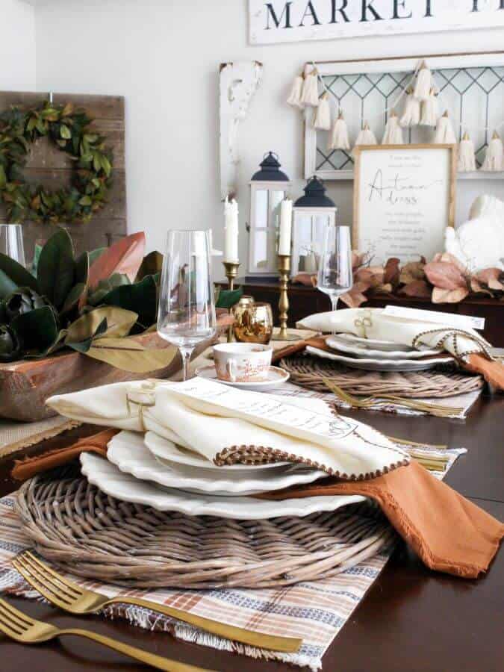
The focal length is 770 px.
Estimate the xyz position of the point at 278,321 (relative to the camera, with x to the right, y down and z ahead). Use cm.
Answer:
(10, -6, 296)

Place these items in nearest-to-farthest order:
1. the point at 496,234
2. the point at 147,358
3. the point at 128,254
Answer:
the point at 147,358, the point at 128,254, the point at 496,234

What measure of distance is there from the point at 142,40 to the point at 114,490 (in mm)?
3456

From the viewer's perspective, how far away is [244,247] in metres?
3.61

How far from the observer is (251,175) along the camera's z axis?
11.7 feet

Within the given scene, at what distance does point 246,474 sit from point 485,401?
0.69 metres

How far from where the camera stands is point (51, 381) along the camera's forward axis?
3.34ft

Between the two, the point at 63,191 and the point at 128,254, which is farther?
the point at 63,191

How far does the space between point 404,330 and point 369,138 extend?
81.8 inches

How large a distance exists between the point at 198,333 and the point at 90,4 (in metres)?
3.35

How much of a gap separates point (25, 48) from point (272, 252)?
1816 mm

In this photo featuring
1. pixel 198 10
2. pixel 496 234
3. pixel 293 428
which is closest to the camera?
pixel 293 428

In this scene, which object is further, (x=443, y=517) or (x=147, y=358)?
(x=147, y=358)

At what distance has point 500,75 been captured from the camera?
10.1 ft

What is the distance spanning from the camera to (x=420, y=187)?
303 cm

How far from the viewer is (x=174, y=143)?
12.2ft

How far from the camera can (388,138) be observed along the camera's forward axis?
3.16 meters

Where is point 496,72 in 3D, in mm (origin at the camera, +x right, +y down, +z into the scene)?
(970, -1046, 3070)

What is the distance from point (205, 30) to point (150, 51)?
31 cm

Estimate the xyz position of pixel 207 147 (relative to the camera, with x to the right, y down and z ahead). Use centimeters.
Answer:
(-21, -89, 364)

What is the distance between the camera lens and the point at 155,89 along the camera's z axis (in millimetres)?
3719

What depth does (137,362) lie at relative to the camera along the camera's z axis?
104 centimetres

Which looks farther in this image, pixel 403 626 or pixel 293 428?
pixel 293 428
